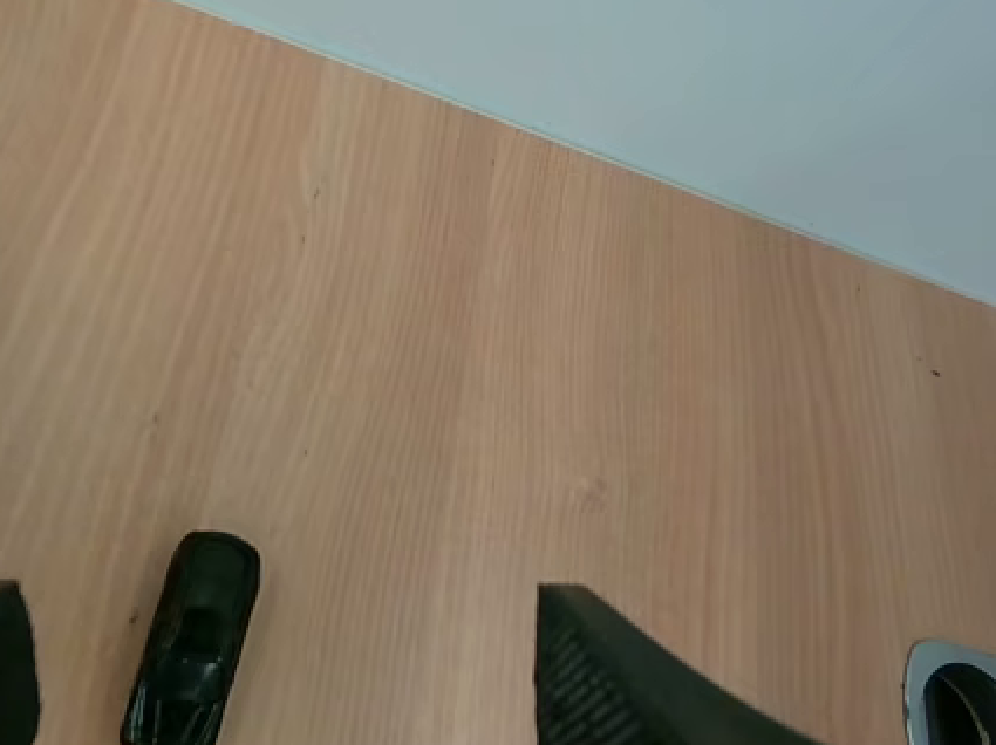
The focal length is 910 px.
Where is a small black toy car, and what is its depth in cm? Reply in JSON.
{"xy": [190, 647], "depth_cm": 26.1}
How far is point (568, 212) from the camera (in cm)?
40.5
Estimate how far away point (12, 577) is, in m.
0.273
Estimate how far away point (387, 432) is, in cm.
33.2
